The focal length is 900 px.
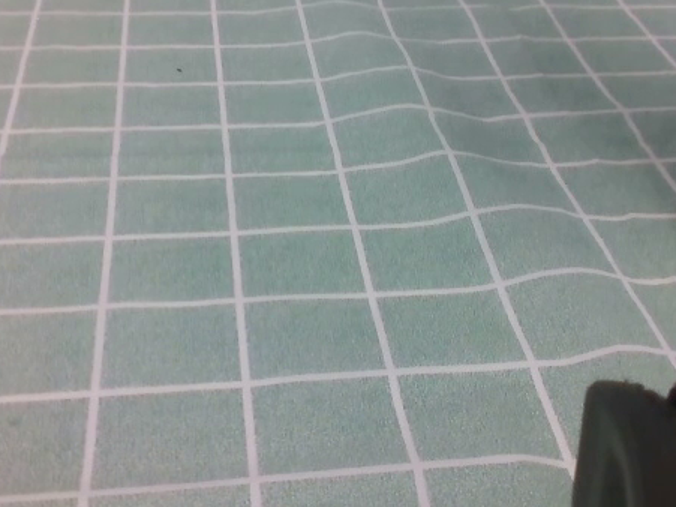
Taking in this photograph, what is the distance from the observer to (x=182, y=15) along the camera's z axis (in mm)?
495

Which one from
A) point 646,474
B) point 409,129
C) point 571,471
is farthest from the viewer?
point 409,129

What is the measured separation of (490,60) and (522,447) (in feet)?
0.798

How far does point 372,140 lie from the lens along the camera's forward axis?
0.409m

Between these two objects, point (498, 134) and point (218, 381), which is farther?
point (498, 134)

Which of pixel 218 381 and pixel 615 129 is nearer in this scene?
pixel 218 381

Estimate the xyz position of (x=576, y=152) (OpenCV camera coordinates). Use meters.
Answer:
(0.106, -0.045, 0.407)

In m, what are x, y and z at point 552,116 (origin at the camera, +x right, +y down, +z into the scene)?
(0.100, -0.064, 0.429)

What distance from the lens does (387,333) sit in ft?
1.043

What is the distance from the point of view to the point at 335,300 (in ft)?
1.080

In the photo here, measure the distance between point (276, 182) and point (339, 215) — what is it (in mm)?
34

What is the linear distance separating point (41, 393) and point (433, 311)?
0.452 feet

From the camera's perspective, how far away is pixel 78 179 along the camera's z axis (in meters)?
0.380

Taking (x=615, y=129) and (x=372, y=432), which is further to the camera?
(x=615, y=129)

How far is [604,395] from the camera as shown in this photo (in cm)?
10.8

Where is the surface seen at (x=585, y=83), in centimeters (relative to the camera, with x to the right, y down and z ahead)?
(12.2, -8.4, 45.2)

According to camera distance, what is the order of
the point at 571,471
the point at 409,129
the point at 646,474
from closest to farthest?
the point at 646,474 < the point at 571,471 < the point at 409,129

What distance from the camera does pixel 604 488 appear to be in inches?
4.00

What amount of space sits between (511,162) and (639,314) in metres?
0.098

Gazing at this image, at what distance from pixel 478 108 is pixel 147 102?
0.157 meters

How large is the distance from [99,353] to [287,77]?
196 millimetres

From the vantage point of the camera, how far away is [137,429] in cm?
28.2

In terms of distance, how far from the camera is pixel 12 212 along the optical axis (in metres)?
0.362
